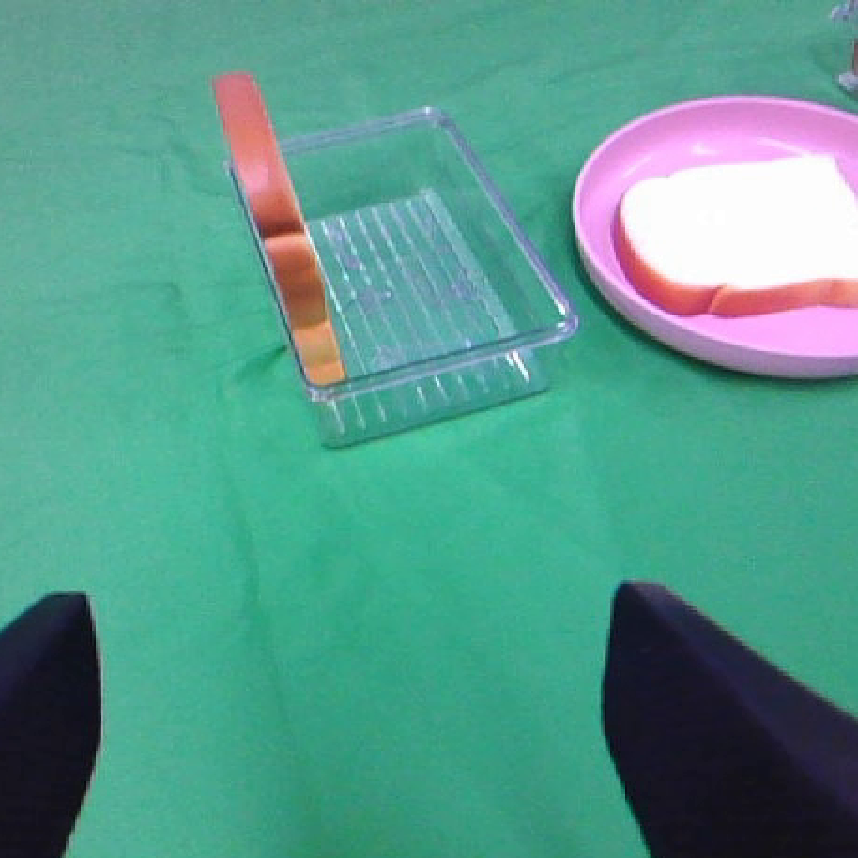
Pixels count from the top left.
**You're trying to reach the bread slice seen at (729, 239). Move left or right?**
Hmm, right.

**The bread slice seen at (729, 239): still ahead of the fingertips after they advance 0.2 meters in the direction they face? Return a boolean.**
true

